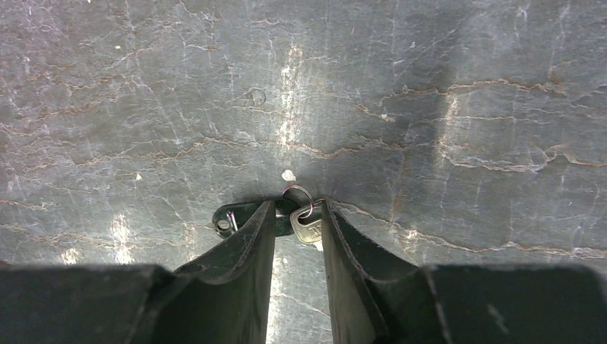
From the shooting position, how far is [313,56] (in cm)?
13.2

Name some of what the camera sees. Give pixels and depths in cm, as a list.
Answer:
- silvery key (308, 226): 15.8 cm

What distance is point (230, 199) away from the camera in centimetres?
17.1

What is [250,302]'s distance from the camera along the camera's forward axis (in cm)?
7.4

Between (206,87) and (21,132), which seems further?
(21,132)

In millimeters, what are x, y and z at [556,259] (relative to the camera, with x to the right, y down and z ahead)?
(108, 37, 130)

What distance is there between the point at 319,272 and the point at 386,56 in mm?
114

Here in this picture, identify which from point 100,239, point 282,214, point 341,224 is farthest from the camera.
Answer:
point 100,239

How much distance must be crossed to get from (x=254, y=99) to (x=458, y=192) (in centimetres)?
10.1

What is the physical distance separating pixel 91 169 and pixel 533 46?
0.785ft

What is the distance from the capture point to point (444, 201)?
0.446ft

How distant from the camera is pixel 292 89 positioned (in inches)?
5.51

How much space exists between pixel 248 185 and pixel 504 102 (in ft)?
0.397

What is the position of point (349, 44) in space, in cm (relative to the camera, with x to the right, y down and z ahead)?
(1.9, -5.3, 12.6)

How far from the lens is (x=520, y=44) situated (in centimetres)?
10.9

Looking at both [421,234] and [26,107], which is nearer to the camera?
[421,234]

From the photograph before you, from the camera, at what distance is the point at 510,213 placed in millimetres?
129

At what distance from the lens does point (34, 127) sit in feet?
0.656
